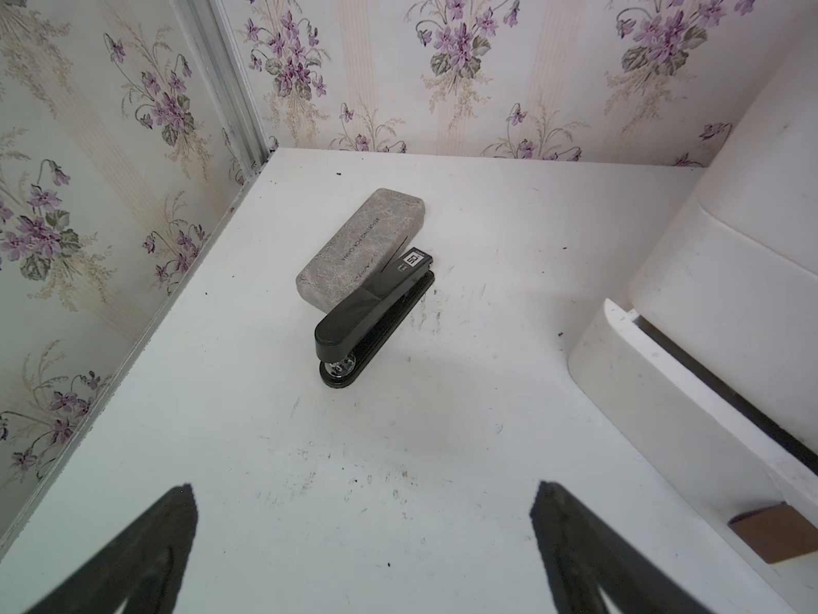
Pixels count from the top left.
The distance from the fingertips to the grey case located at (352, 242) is 295 mm.
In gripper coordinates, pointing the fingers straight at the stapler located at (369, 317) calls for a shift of 4 mm to the right and 51 mm down.
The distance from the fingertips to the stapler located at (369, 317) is 201 mm.
